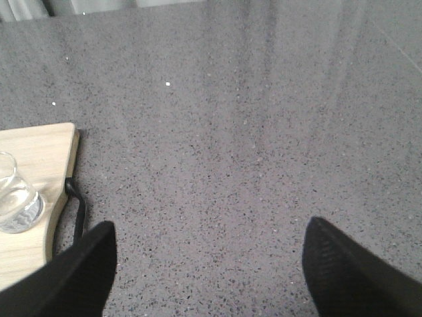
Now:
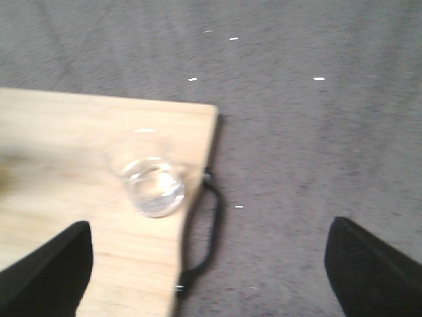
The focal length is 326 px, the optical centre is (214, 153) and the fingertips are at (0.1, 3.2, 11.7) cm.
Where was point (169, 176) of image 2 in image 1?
[27, 193]
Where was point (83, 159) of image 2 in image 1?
out of view
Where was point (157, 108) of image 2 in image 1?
[15, 135]
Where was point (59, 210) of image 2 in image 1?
out of view
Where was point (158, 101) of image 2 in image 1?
[18, 129]
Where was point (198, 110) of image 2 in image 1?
[56, 130]
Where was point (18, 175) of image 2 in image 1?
out of view
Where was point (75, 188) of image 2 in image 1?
out of view
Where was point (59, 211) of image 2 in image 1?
out of view
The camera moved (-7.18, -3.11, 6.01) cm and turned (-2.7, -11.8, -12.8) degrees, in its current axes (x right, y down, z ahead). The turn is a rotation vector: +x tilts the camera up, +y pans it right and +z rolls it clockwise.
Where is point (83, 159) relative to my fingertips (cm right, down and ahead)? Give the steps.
In image 1: out of view, so can't triangulate
Depth ~ 31.5 cm
Right of the camera ~ -12.5 cm
Down from the camera ~ 0.6 cm
From the fingertips = (right, down, depth) - fingertips = (-12.5, 0.6, 31.5) - (0.1, 3.2, 11.7) = (-12.6, -2.6, 19.8) cm
If I closed now, would that point be between the fingertips? no
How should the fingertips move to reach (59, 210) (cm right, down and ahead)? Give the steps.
In image 1: out of view, so can't triangulate
Depth ~ 28.0 cm
Right of the camera = (x - centre x) * depth / focal length = (59 - 214) * 28.0 / 326 = -13.3 cm
Down from the camera = (y - centre y) * depth / focal length = (210 - 153) * 28.0 / 326 = 4.9 cm
From the fingertips = (right, down, depth) - fingertips = (-13.3, 4.9, 28.0) - (0.1, 3.2, 11.7) = (-13.4, 1.7, 16.3) cm
If I closed now, would that point be between the fingertips? no
